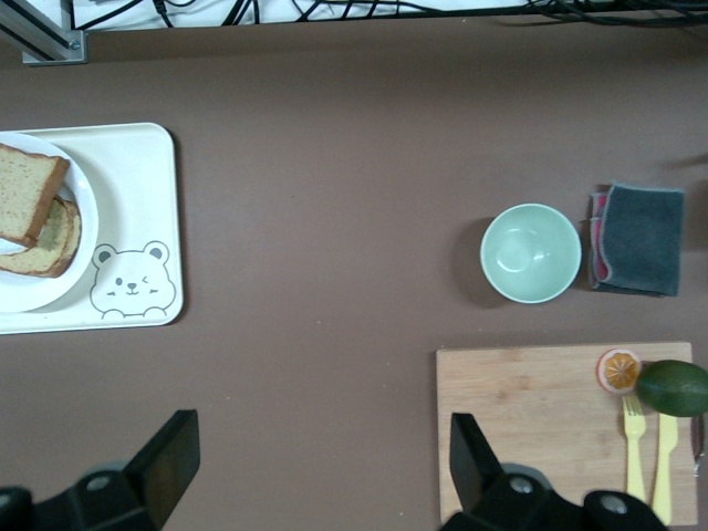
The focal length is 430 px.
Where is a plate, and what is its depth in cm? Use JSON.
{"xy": [23, 293], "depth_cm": 56.8}
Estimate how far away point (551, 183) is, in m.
0.563
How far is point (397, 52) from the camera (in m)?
0.566
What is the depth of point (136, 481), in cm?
11.2
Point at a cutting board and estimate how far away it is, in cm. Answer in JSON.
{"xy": [547, 417], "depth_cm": 55.0}
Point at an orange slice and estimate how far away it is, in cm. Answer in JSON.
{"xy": [617, 371], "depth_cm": 54.4}
